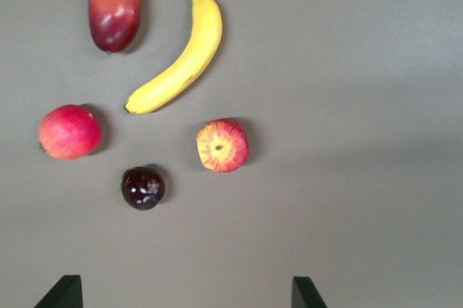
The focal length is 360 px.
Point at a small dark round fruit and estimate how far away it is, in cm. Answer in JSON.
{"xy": [142, 186], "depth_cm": 48.3}
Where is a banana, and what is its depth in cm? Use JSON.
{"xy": [174, 80], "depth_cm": 46.1}
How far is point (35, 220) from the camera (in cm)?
57.3
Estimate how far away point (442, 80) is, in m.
0.45
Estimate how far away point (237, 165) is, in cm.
45.2
